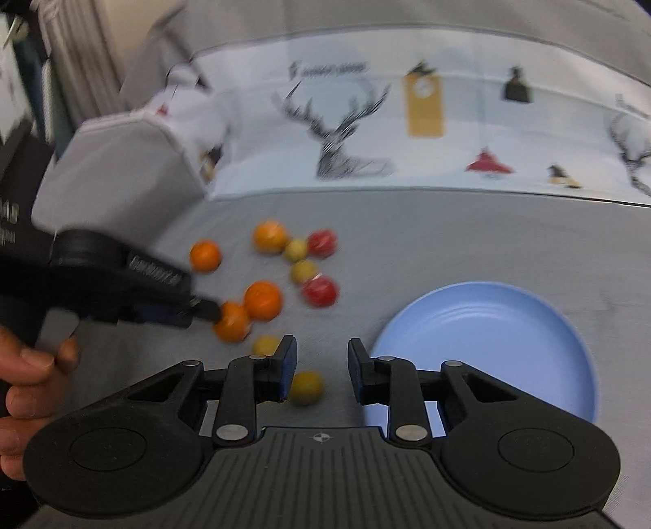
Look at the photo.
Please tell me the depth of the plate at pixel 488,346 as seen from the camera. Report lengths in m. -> 0.238 meters
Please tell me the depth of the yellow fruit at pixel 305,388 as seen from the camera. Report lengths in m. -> 0.230 meters
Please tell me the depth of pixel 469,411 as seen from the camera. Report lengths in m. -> 0.062 meters
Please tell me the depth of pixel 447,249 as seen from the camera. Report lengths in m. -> 0.326 meters
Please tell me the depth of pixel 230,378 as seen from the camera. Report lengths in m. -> 0.082 meters
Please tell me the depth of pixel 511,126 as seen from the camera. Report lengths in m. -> 0.399 meters
